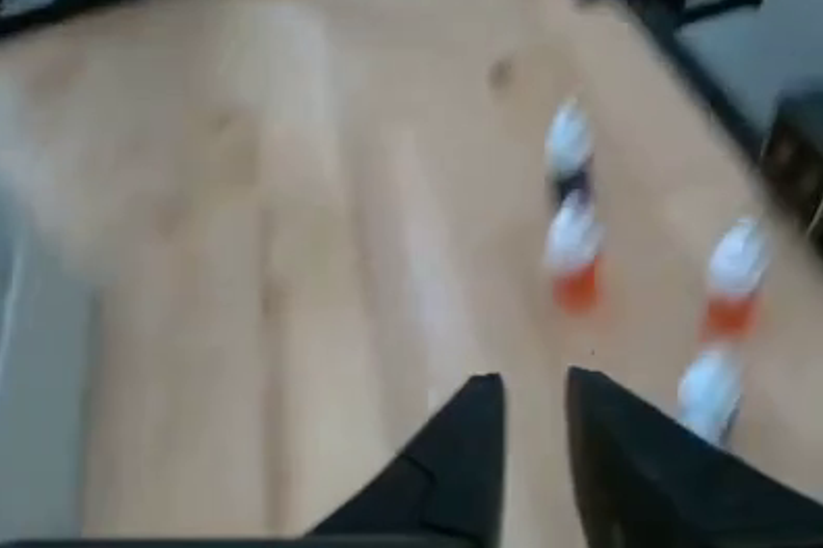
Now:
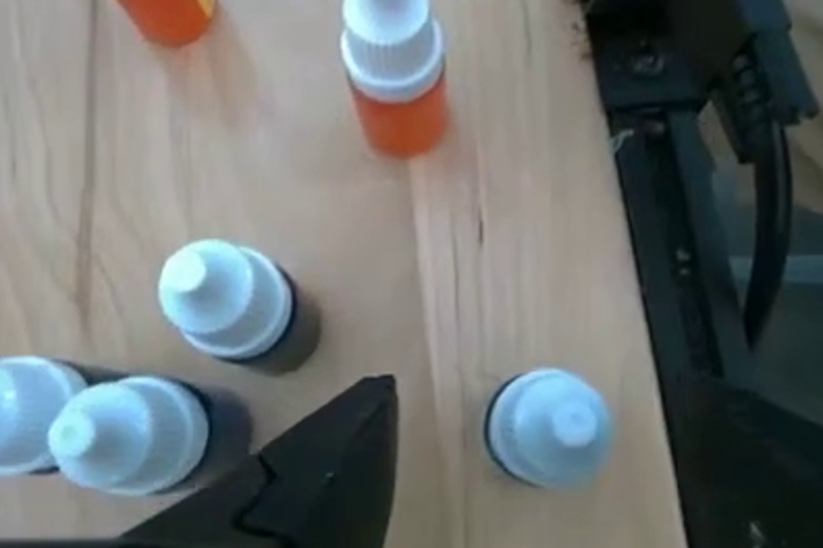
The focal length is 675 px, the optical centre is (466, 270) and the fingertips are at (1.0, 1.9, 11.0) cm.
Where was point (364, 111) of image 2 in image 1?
[714, 311]
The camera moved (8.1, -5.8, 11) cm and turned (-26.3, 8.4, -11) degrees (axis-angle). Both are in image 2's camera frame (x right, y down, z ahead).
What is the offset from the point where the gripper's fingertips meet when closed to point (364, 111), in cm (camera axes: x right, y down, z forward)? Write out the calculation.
Match in image 1: (714, 311)
Lens distortion: small
Corrected for the turn = (714, 311) rotated by (26.3, -8.4, 11) degrees = (636, 33)
Shift in x = 636 - 364 = 272 px
Pixels from centre = 636 - 466 = 170 px
Depth = (focal length · move right - pixels from centre · move ahead) / shift = (675 · 8.1 - 170 · 11) / 272 = (5467.5 - 1870) / 272 = 3597.5 / 272 = 13.2 cm
Right of the camera = (x - centre x) · depth / focal length = (364 - 466) · 13.2 / 675 = -2.0 cm
Down from the camera = (y - centre y) · depth / focal length = (111 - 270) · 13.2 / 675 = -3.1 cm
Offset = (right, down, depth) - fingertips = (-2.0, -3.1, 13.2) - (1.0, 1.9, 11.0) = (-3.0, -5.0, 2.2) cm
Between the fingers? no
